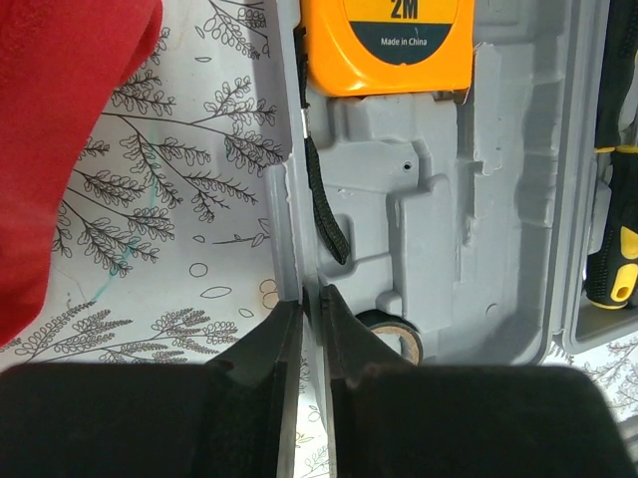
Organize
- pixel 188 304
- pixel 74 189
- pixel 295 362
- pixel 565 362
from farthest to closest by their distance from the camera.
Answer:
pixel 565 362, pixel 188 304, pixel 74 189, pixel 295 362

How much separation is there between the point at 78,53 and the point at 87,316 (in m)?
0.087

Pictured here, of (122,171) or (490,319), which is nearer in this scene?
(122,171)

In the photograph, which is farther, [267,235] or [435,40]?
[267,235]

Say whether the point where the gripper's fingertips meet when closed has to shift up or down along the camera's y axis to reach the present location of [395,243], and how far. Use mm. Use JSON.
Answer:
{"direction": "up", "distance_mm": 19}

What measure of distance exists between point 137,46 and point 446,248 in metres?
0.129

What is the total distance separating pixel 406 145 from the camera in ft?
0.486

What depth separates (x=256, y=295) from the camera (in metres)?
0.153

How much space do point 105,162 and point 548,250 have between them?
18.6 cm

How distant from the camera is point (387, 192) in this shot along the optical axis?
0.495ft

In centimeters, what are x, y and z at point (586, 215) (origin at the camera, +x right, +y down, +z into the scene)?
(12.3, -1.3, 17.8)

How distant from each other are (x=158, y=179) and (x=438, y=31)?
0.341ft

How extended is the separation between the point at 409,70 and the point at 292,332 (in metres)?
0.090

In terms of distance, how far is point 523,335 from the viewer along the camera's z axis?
7.70 inches

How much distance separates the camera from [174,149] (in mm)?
129

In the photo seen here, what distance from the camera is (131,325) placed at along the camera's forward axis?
0.138 m

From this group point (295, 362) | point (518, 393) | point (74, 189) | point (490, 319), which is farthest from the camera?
point (490, 319)

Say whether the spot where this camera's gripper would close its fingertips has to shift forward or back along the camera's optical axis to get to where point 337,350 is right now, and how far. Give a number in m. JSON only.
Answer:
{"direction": "back", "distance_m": 0.064}

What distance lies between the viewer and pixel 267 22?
5.06 inches

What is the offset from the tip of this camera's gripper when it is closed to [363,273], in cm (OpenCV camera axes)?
(2.1, -0.7, 0.5)

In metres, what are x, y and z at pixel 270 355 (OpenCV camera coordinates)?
(-0.011, 0.023, 0.081)

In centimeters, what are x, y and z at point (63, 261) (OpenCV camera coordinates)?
(-8.4, 0.6, 12.5)

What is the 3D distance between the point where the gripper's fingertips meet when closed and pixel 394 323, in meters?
0.037

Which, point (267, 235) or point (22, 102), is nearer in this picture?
point (22, 102)

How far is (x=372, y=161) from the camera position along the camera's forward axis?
0.476ft

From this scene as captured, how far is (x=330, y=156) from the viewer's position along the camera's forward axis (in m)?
0.139

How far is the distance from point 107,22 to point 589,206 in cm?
19.7
